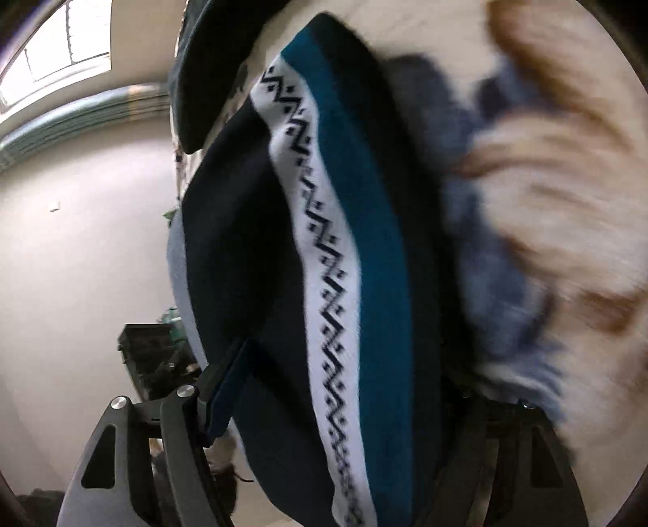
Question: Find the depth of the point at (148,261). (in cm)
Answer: Roughly 146.1 centimetres.

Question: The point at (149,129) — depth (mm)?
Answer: Roughly 1295 millimetres.

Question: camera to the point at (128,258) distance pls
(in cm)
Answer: Roughly 136.2 centimetres.

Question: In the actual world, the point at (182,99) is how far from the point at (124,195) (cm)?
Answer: Roughly 185.5 centimetres.

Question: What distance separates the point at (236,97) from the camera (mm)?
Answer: Roughly 158 millimetres.

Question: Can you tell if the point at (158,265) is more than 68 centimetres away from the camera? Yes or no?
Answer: Yes.

